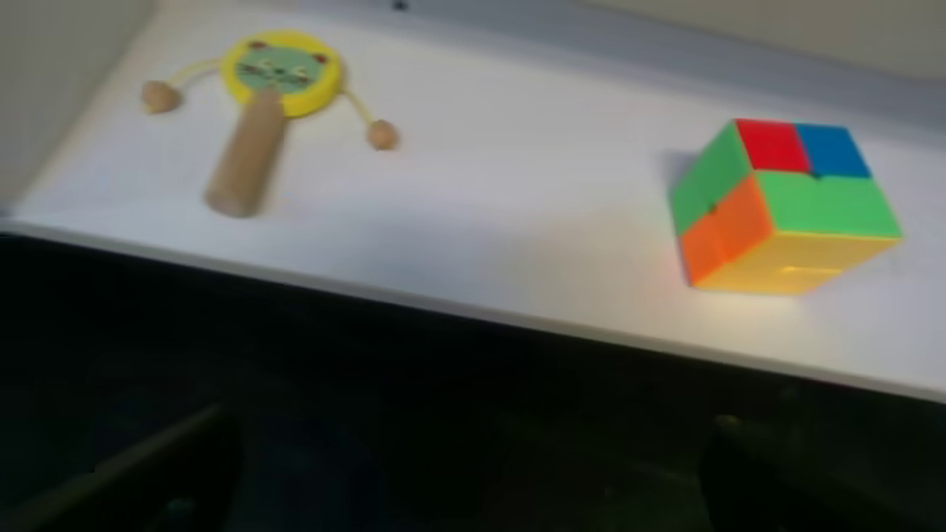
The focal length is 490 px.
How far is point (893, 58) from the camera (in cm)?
28.5
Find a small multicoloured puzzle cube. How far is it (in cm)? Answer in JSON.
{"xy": [784, 215], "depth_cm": 16.2}
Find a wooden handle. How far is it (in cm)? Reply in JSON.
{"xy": [238, 183], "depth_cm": 18.3}
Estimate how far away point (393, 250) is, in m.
0.190
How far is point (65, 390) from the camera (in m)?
0.232
